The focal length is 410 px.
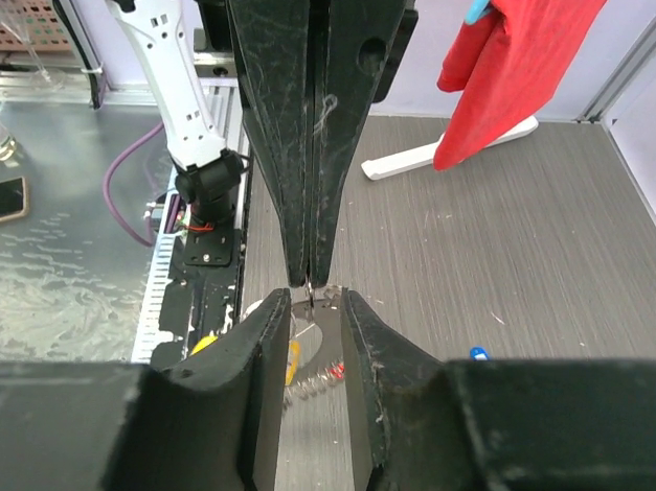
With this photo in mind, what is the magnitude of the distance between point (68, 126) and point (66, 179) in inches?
5.06

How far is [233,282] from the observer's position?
1.967 feet

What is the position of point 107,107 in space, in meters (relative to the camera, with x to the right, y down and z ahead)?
(-0.421, -0.265, 0.773)

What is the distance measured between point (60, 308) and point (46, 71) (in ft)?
1.728

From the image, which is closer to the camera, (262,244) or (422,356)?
(422,356)

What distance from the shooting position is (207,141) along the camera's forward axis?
1.677ft

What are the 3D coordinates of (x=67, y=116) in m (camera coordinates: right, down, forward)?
(-0.486, -0.241, 0.753)

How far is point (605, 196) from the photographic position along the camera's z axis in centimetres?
74.5

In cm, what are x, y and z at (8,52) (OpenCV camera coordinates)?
(-64.8, -39.2, 81.9)

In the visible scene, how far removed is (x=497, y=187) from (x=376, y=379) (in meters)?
0.741

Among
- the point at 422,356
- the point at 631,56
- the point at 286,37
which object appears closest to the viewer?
the point at 422,356

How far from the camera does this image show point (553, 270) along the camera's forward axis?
2.142 feet

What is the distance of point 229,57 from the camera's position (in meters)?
0.161

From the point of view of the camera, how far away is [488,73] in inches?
16.95

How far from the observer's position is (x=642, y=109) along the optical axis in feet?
2.548

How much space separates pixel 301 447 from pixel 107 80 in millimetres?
743

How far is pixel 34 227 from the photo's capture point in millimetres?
623

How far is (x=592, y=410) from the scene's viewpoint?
0.033 m

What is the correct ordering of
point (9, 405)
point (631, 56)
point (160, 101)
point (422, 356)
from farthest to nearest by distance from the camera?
point (631, 56)
point (160, 101)
point (422, 356)
point (9, 405)

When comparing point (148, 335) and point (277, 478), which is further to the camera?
point (148, 335)

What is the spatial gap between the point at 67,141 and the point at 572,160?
93.7 cm

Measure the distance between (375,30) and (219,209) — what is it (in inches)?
21.08

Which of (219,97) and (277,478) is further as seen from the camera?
(219,97)
